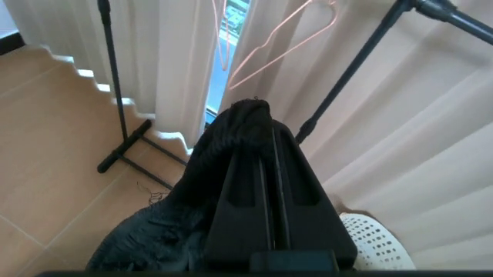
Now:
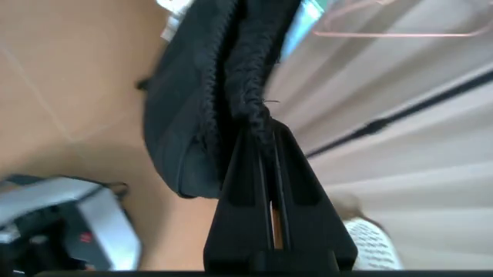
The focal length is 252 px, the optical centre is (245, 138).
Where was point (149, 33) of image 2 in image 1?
[98, 117]
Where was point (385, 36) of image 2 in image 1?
[289, 52]
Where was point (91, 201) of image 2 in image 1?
out of view
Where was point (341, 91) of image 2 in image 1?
[279, 108]
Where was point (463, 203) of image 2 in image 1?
[414, 163]
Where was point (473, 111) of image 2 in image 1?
[381, 87]
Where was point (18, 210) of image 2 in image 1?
out of view
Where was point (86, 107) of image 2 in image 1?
[53, 207]
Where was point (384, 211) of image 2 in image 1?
[364, 200]
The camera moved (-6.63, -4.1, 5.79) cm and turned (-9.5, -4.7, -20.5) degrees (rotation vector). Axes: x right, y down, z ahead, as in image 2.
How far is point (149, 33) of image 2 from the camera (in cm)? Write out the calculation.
Same point in image 1: (98, 117)
Lens distortion: small
Corrected for the turn = (98, 117) rotated by (9.5, 4.7, 20.5) degrees = (142, 29)
Parallax in x = 142 − 149 = -7 px, too small to triangulate
Depth by eye ≈ 139.8 cm
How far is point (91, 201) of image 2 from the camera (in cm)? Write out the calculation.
Same point in image 1: out of view, so can't triangulate
Depth by eye ≈ 84.5 cm
